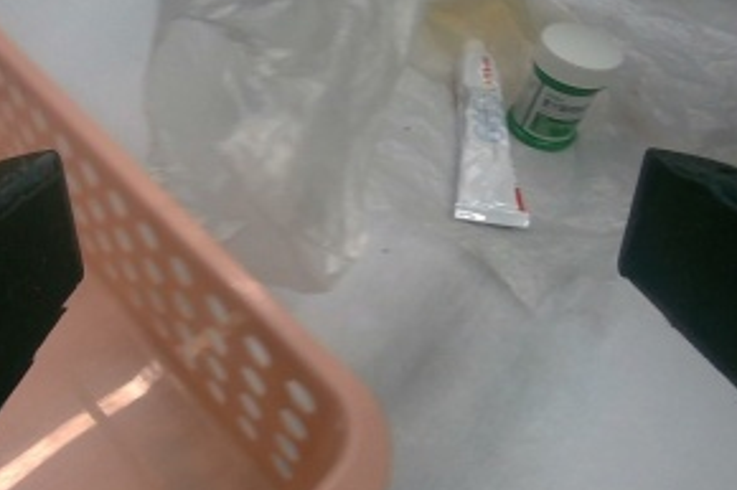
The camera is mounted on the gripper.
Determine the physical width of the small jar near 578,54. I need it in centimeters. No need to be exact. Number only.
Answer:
3
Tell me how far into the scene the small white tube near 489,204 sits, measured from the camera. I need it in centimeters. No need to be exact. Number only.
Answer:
26
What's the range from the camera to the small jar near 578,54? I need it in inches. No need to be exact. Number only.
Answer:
10
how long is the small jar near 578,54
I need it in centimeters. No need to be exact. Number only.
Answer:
6
